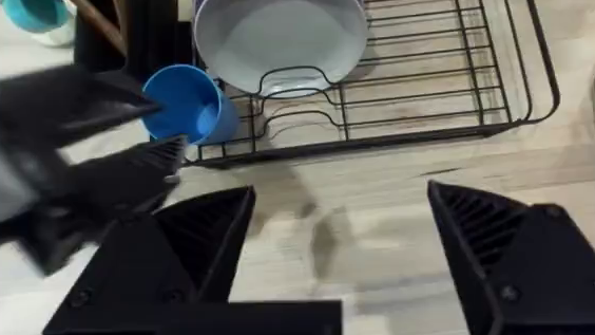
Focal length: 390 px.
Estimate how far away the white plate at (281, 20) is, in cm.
39.5
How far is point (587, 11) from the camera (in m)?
0.500
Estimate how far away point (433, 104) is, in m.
0.472
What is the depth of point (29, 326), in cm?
42.6
